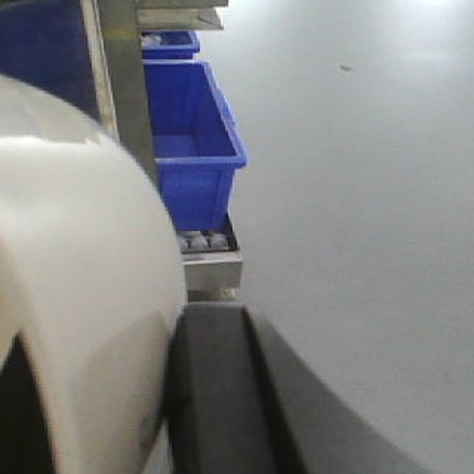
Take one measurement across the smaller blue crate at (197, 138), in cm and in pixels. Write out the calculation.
Actual size: about 34.4 cm
Opposite edges: (188, 62), (209, 228)
Size in the image = sqrt((209 - 188)^2 + (228 - 62)^2) = 167 px
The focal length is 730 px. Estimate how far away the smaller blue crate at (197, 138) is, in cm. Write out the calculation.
Distance from the camera = focal length * actual size / size in the image = 730 * 34.4 / 167 = 150.4 cm
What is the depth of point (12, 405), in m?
0.085
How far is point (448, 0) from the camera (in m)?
2.511
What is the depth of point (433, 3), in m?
2.486
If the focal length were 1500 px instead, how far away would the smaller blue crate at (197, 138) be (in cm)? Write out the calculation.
Distance from the camera = focal length * actual size / size in the image = 1500 * 34.4 / 167 = 309.0 cm
